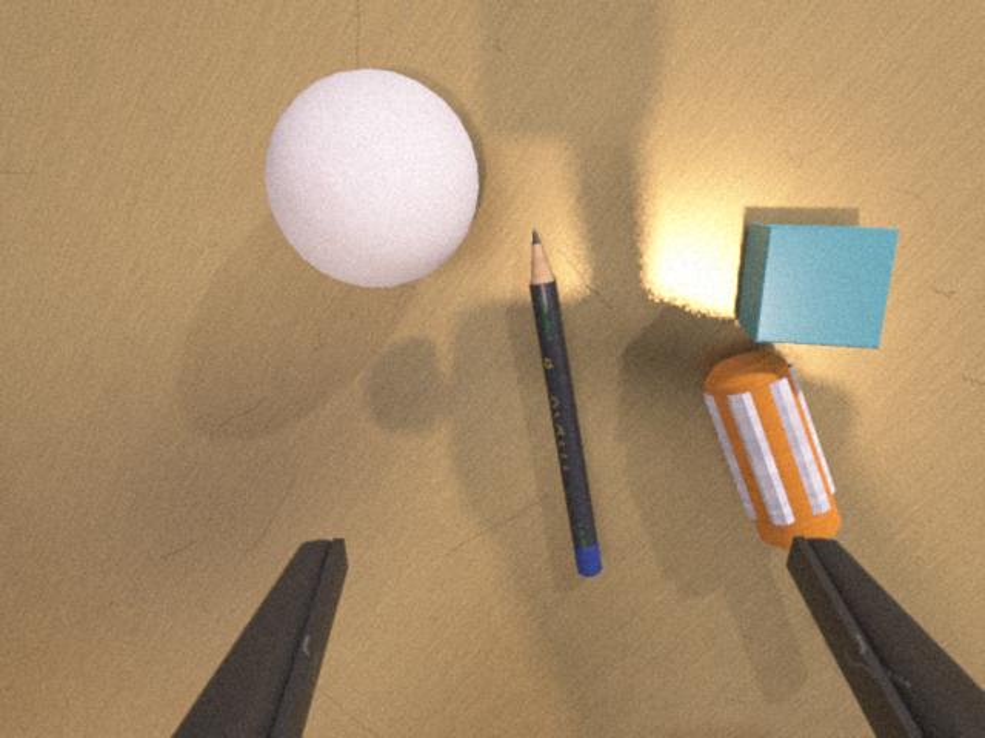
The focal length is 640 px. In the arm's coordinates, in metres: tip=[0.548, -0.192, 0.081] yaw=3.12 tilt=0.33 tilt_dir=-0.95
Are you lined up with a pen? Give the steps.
Pen: pixel (564, 412)
Going straight down, the gripper lands at: (597, 397)
Offset right in the image ≈ -0.009 m
Offset up in the image ≈ -0.002 m
Image right, in the arm's axes = (cos(yaw), sin(yaw)) = (cos(3.12), sin(3.12)) = (-1.000, 0.022)
Image up, in the arm's axes = (-sin(yaw), cos(yaw)) = (-0.022, -1.000)
Move = offset right × image right + offset up × image up = -0.009 × (-1.000, 0.022) + (-0.002) × (-0.022, -1.000) = (0.009, 0.002) m
Goal = tip + move = (0.548, -0.192) + (0.009, 0.002) = (0.557, -0.190) m
Length of the move = √(0.009² + 0.002²) = 0.009 m
Lined up (within 0.02 m)? 0.009 < 0.02, so yes
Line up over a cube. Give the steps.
Cube: pixel (816, 283)
Going straight down, the gripper lands at: (597, 397)
Offset right in the image ≈ 0.047 m
Offset up in the image ≈ 0.035 m
Image right, in the arm's axes = (cos(yaw), sin(yaw)) = (cos(3.12), sin(3.12)) = (-1.000, 0.022)
Image up, in the arm's axes = (-sin(yaw), cos(yaw)) = (-0.022, -1.000)
Move = offset right × image right + offset up × image up = 0.047 × (-1.000, 0.022) + 0.035 × (-0.022, -1.000) = (-0.048, -0.034) m
Goal = tip + move = (0.548, -0.192) + (-0.048, -0.034) = (0.500, -0.226) m
Length of the move = √((-0.048)² + (-0.034)²) = 0.059 m
Lined up before the move (within 0.02 m)? 0.059 ≥ 0.02, so no
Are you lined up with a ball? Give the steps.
Ball: pixel (371, 177)
Going straight down, the gripper lands at: (597, 397)
Offset right in the image ≈ -0.044 m
Offset up in the image ≈ 0.058 m
Image right, in the arm's axes = (cos(yaw), sin(yaw)) = (cos(3.12), sin(3.12)) = (-1.000, 0.022)
Image up, in the arm's axes = (-sin(yaw), cos(yaw)) = (-0.022, -1.000)
Move = offset right × image right + offset up × image up = -0.044 × (-1.000, 0.022) + 0.058 × (-0.022, -1.000) = (0.043, -0.059) m
Goal = tip + move = (0.548, -0.192) + (0.043, -0.059) = (0.591, -0.251) m
Length of the move = √(0.043² + (-0.059)²) = 0.073 m
Lined up (within 0.02 m)? 0.073 ≥ 0.02, so no
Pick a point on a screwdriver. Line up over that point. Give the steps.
Screwdriver: pixel (773, 449)
Going straight down, the gripper lands at: (597, 397)
Offset right in the image ≈ 0.043 m
Offset up in the image ≈ -0.005 m
Image right, in the arm's axes = (cos(yaw), sin(yaw)) = (cos(3.12), sin(3.12)) = (-1.000, 0.022)
Image up, in the arm's axes = (-sin(yaw), cos(yaw)) = (-0.022, -1.000)
Move = offset right × image right + offset up × image up = 0.043 × (-1.000, 0.022) + (-0.005) × (-0.022, -1.000) = (-0.043, 0.006) m
Goal = tip + move = (0.548, -0.192) + (-0.043, 0.006) = (0.505, -0.186) m
Length of the move = √((-0.043)² + 0.006²) = 0.043 m
Lined up before the move (within 0.02 m)? 0.043 ≥ 0.02, so no
